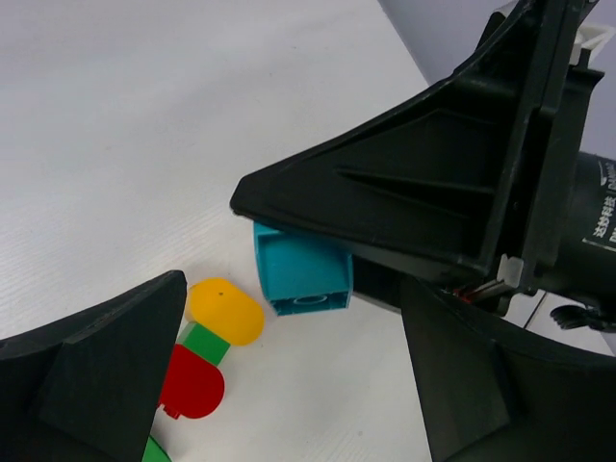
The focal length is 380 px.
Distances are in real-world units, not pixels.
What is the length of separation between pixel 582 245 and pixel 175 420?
11.05 inches

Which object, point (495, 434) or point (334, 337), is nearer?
point (495, 434)

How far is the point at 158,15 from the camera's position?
0.35 meters

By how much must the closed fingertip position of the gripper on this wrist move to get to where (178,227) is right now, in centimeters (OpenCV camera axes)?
(-10.0, -2.5, 16.5)

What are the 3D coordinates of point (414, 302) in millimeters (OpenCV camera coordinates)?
(38, 23, 130)

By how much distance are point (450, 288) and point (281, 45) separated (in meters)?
0.38

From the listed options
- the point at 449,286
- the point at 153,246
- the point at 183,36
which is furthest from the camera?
the point at 183,36

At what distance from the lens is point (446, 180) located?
0.12m

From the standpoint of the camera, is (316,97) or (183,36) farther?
(316,97)

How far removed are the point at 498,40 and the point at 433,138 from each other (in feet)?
0.11

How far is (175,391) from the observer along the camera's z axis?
0.26m

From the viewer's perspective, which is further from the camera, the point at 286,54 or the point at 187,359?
the point at 286,54

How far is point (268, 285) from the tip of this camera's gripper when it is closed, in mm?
28

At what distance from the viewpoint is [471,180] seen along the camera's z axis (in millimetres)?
114

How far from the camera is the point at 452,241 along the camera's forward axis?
0.11 m

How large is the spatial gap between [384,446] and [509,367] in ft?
1.13

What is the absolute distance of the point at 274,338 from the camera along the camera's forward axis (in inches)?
13.10

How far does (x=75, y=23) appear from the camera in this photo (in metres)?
0.31

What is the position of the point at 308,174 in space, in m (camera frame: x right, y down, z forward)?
(0.001, -0.019, 0.118)

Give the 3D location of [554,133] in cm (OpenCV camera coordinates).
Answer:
(7.7, -3.2, 11.5)

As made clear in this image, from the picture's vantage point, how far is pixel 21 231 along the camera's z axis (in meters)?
0.26

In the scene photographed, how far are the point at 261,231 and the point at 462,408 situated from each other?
74 mm

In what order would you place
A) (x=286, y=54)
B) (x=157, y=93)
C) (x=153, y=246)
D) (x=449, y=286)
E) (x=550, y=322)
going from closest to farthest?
(x=449, y=286) → (x=153, y=246) → (x=157, y=93) → (x=286, y=54) → (x=550, y=322)

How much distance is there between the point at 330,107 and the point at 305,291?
34.6cm

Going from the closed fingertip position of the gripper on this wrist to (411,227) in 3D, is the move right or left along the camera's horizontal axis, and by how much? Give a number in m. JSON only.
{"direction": "right", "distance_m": 0.037}

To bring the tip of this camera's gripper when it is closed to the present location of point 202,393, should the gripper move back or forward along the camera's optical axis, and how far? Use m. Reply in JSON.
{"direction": "forward", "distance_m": 0.116}

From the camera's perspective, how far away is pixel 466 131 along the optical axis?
11.9 cm
